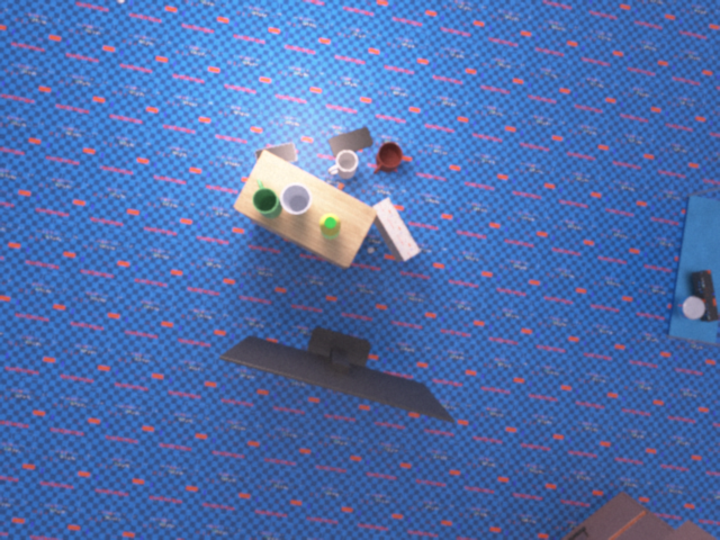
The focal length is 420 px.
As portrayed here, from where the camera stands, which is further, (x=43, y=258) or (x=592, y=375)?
(x=592, y=375)

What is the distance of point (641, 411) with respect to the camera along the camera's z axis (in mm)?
1582

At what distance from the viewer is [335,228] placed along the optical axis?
1061 mm

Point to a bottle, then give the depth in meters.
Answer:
(330, 226), 1.028 meters

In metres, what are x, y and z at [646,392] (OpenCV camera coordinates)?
(1.084, 0.462, 1.584)

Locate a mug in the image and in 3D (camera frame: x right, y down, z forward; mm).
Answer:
(345, 163), at (-51, -385, 1517)

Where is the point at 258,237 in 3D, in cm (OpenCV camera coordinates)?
(-36.4, -11.5, 149.5)

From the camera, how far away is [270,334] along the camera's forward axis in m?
1.492

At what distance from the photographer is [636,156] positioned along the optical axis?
1.598 meters

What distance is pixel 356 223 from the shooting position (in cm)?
119.9

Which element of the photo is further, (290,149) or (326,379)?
(290,149)

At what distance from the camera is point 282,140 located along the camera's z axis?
1507mm

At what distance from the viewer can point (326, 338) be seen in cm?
149.5

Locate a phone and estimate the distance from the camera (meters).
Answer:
(351, 141), 1.516 meters

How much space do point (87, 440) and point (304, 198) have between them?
1141mm

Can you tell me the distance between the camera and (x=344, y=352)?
1.444 meters

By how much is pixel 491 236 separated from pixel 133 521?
1.617 m

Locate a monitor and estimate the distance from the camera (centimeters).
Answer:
(338, 370), 122.8 centimeters

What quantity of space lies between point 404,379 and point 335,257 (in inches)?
20.15

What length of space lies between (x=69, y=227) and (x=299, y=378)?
1037 mm

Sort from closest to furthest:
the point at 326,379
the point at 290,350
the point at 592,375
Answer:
1. the point at 326,379
2. the point at 290,350
3. the point at 592,375
